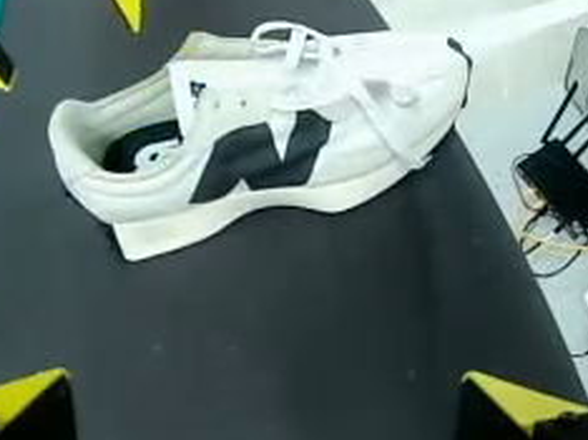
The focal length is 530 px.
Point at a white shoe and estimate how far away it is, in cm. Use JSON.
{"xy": [272, 121], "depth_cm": 32.0}
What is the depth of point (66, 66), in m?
0.52
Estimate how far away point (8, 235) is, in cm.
43.1
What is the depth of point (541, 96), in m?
1.08
